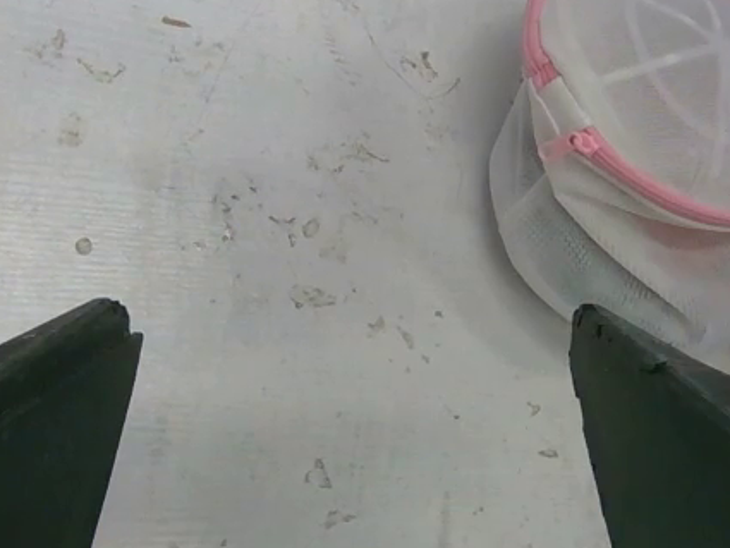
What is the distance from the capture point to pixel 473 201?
0.381 meters

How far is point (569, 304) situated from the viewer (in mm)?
345

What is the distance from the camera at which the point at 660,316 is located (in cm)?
32.8

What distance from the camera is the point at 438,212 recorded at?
373 mm

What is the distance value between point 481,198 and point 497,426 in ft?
0.379

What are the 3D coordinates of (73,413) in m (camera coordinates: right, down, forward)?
(-0.047, 0.022, 0.121)

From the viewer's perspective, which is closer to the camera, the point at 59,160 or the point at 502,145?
the point at 59,160

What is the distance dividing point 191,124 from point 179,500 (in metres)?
0.163

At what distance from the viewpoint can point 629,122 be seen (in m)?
0.292

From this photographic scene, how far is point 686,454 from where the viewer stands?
94mm

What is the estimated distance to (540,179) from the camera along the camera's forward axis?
32.9 cm

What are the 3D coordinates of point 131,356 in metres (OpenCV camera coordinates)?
(-0.047, 0.016, 0.151)

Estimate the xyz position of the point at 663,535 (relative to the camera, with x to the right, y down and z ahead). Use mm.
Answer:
(41, 35, 102)

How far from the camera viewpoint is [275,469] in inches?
13.05

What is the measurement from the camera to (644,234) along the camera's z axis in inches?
12.44

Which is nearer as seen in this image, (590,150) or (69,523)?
(69,523)

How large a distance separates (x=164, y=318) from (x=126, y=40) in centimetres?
12.5

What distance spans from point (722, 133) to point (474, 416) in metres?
0.173

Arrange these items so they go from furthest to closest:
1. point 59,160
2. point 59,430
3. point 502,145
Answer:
point 502,145 → point 59,160 → point 59,430

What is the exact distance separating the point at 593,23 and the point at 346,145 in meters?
0.126

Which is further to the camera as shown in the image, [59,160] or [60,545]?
[59,160]

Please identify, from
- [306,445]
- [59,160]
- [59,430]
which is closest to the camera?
[59,430]

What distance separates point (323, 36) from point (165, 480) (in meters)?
0.217
